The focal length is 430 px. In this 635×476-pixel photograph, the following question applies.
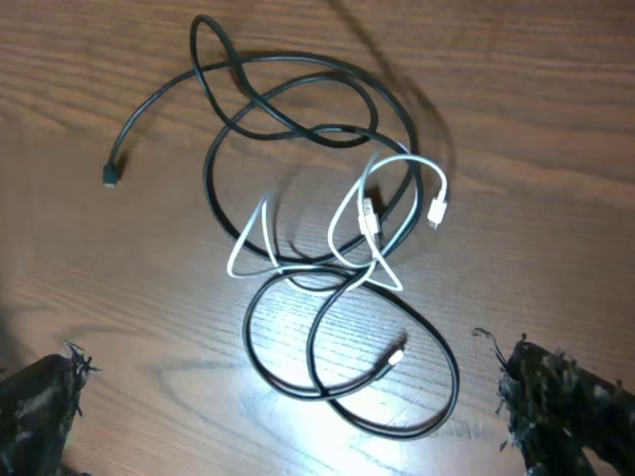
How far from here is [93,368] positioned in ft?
1.373

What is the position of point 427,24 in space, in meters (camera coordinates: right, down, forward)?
(0.074, -0.146, 0.298)

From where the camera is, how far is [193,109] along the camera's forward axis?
34.6 cm

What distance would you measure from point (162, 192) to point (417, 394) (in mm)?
270

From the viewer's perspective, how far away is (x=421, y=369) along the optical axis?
1.119 ft

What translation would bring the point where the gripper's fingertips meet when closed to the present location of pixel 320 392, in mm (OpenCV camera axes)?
(11, 95, 267)

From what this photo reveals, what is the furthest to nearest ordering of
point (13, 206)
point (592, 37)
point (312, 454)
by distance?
point (13, 206), point (312, 454), point (592, 37)

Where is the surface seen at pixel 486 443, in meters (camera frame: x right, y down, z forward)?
(0.128, 0.157, 0.340)

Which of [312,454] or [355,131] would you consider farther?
[312,454]

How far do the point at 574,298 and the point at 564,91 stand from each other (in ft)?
0.451

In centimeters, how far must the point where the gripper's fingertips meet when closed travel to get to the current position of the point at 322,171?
25.3

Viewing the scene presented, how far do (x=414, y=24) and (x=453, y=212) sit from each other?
5.23 inches

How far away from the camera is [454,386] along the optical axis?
0.334 metres

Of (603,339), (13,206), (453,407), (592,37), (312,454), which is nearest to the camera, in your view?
(592,37)

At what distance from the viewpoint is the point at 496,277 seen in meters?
0.317

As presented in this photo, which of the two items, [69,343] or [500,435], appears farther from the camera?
[69,343]

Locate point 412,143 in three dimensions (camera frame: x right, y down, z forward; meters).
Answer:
(0.066, -0.067, 0.312)

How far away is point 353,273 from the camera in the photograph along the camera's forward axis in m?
0.339

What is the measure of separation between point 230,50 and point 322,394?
0.288 m

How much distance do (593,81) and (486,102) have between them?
0.203ft

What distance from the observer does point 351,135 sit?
12.69 inches

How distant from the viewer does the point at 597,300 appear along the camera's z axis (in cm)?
30.5

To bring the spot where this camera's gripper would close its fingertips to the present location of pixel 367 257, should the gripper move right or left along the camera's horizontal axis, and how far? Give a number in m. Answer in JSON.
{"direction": "right", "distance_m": 0.046}

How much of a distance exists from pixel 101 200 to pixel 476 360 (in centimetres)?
34.6

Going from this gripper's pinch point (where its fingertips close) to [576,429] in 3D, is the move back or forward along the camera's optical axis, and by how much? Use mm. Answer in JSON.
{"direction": "back", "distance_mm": 19}

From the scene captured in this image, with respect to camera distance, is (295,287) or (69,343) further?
(69,343)

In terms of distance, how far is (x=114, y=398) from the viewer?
418 mm
